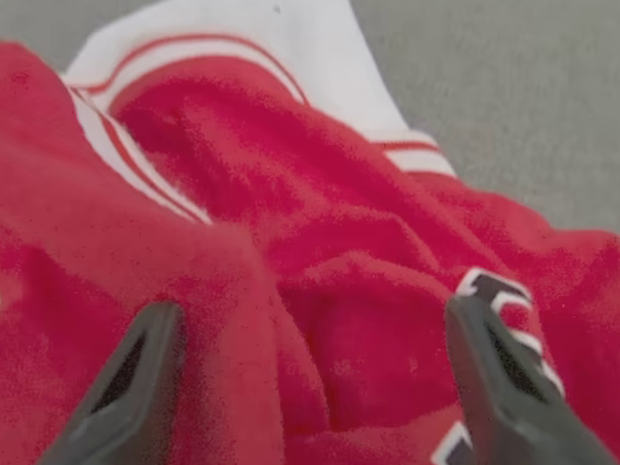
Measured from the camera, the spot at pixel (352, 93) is 210 mm away.
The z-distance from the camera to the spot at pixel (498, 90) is 246 mm.
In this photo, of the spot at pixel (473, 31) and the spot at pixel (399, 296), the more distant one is the spot at pixel (473, 31).
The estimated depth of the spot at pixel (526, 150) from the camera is 227 mm.
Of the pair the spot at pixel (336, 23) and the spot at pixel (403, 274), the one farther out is the spot at pixel (336, 23).
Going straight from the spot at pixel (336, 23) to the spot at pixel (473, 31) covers 76 mm.
